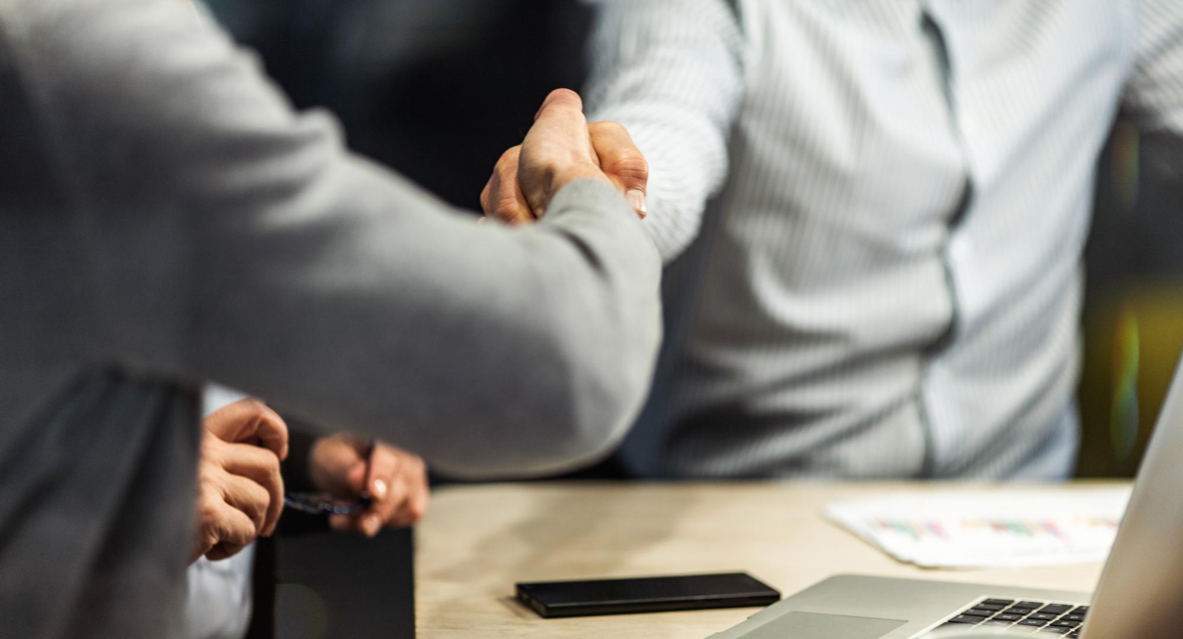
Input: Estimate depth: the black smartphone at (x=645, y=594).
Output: roughly 90.3 centimeters
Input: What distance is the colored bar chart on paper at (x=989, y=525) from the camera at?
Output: roughly 106.4 centimeters
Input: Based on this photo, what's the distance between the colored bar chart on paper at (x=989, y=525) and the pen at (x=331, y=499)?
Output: roughly 45.0 centimeters
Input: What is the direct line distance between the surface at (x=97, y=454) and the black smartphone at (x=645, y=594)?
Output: roughly 35.5 centimeters
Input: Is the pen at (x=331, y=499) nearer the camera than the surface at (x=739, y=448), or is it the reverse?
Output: the pen at (x=331, y=499)
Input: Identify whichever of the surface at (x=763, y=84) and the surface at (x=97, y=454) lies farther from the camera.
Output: the surface at (x=763, y=84)
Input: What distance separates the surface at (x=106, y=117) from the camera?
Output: roughly 62.2 centimeters
